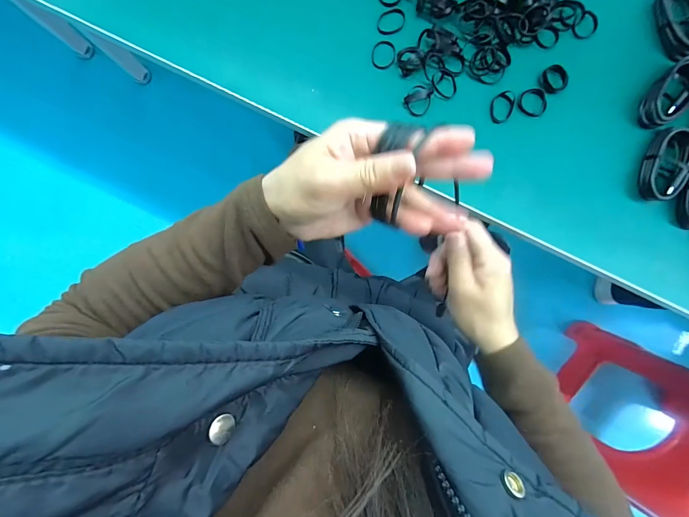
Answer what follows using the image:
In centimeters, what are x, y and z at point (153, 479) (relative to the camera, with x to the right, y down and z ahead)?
(-5.7, 6.5, 10.2)

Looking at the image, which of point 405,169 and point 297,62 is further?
point 297,62

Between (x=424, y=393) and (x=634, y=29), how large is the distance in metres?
0.43

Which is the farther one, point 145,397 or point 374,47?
point 374,47

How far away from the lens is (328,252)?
1.917ft

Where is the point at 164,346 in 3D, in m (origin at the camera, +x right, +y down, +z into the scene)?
(-0.051, 0.025, 0.098)

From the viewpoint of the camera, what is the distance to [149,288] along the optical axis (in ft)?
0.86

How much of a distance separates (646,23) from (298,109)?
1.191ft

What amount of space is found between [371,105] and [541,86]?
17.6 centimetres

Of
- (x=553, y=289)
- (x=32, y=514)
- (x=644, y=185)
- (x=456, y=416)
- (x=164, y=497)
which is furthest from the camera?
(x=553, y=289)

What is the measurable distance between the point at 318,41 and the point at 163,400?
36.9 cm

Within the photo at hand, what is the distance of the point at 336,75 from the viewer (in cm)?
34.9

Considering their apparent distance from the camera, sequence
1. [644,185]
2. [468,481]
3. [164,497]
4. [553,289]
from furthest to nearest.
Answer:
[553,289] > [644,185] > [468,481] > [164,497]

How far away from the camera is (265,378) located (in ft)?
0.39

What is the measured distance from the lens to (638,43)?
34.8cm

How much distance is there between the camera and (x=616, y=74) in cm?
35.1

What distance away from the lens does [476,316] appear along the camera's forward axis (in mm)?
297

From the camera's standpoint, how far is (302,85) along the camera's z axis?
348 millimetres

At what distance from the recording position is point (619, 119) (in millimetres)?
354

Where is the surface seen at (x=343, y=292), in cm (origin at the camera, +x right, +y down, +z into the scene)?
(-0.2, 4.0, 41.1)

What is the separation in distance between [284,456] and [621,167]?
1.379 ft

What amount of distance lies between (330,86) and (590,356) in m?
1.01
